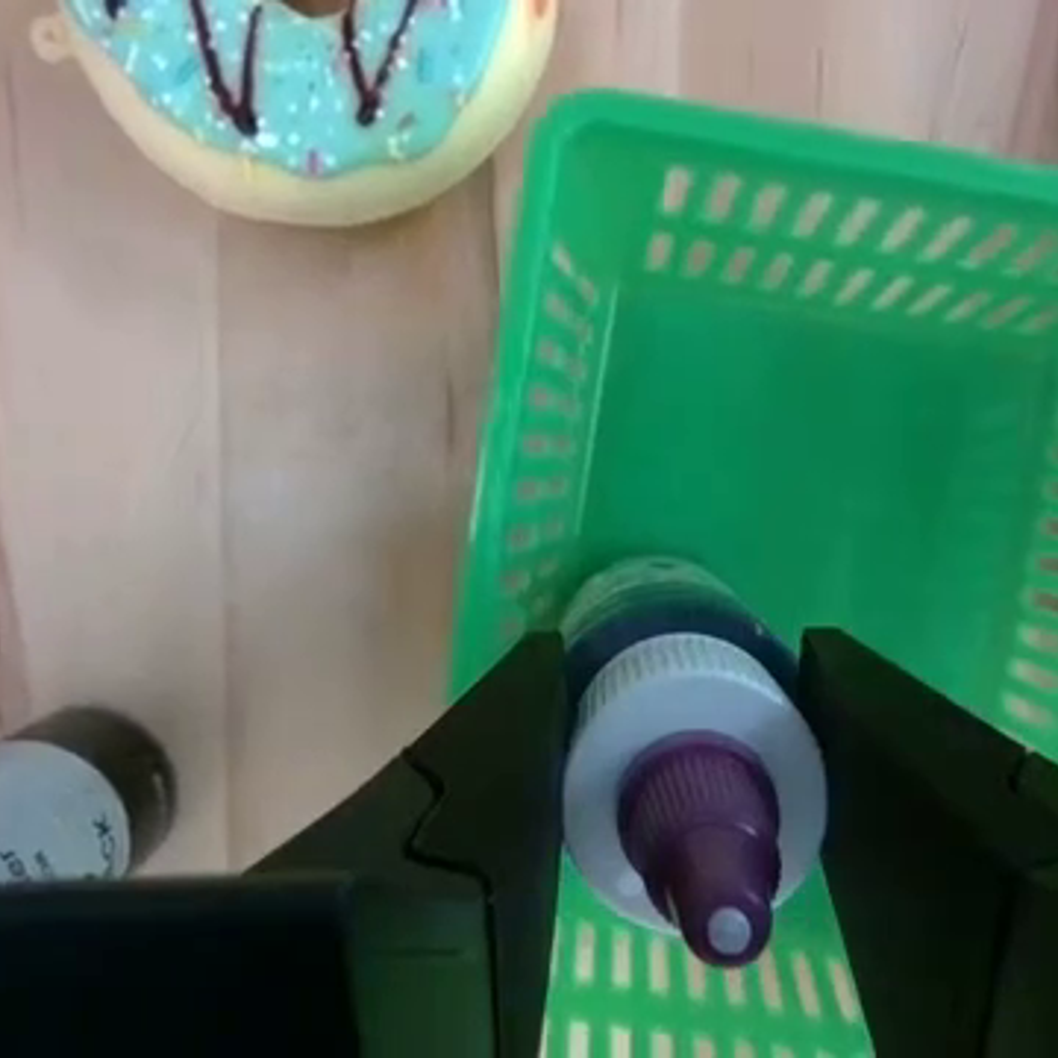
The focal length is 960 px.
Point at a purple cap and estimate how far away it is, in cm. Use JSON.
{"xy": [697, 809], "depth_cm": 8.5}
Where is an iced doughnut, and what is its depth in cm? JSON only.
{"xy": [318, 119], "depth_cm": 15.1}
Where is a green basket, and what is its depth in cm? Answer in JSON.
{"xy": [906, 380], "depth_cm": 18.5}
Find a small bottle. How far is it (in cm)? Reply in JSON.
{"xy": [51, 809], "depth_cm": 15.2}
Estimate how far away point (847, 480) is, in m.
0.19
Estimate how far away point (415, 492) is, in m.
0.19
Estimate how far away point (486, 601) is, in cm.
13.1
